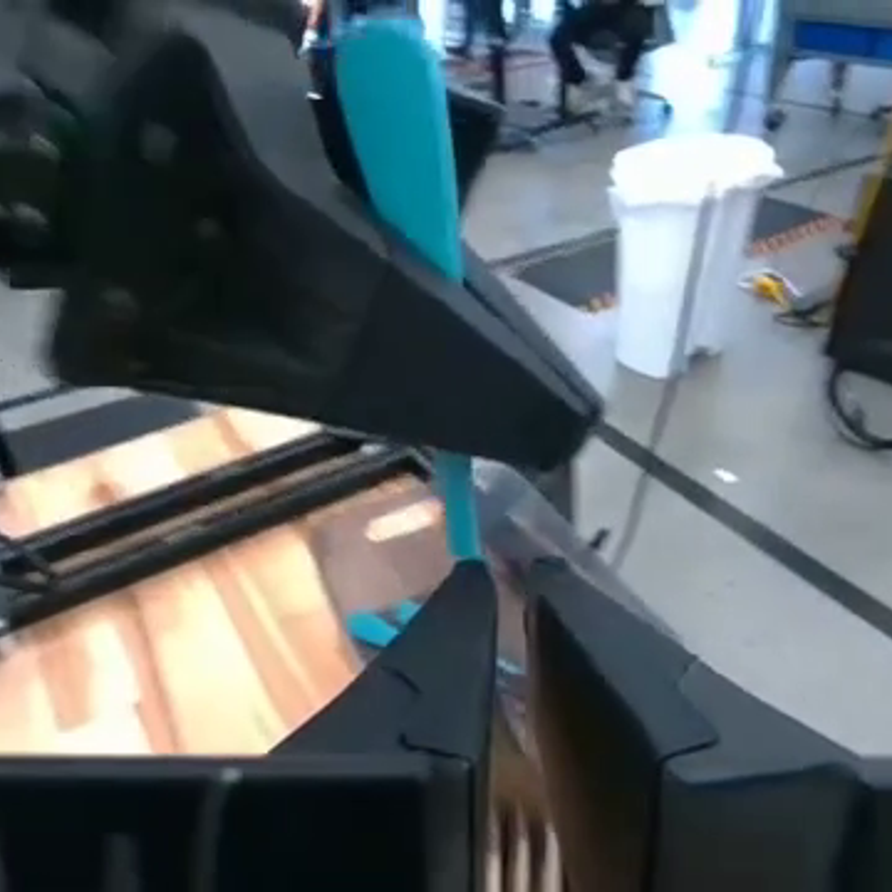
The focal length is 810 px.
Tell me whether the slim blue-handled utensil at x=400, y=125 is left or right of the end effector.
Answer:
Left.
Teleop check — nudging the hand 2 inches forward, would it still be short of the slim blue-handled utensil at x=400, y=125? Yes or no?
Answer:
No.
